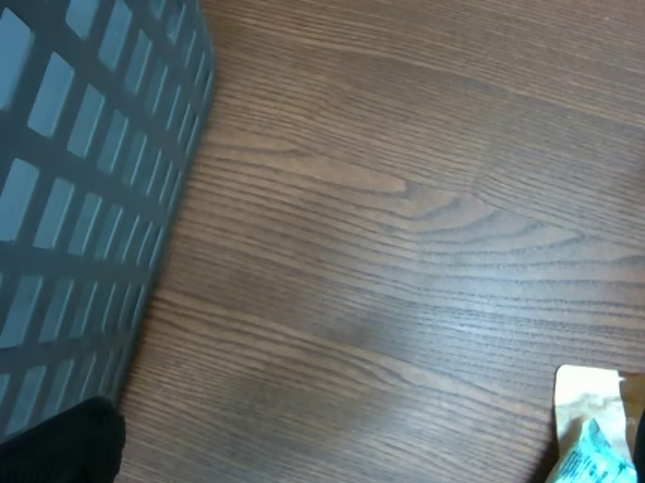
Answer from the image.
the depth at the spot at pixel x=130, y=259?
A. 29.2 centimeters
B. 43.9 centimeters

A

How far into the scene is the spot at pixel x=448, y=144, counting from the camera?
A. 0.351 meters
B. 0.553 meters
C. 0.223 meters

A

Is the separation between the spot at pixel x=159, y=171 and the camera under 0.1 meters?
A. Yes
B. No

B

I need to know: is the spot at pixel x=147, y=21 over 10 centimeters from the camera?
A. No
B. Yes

B

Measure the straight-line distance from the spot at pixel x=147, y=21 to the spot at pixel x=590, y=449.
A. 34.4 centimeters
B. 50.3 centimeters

A

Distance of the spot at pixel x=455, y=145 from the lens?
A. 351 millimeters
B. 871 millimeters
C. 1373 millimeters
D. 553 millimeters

A

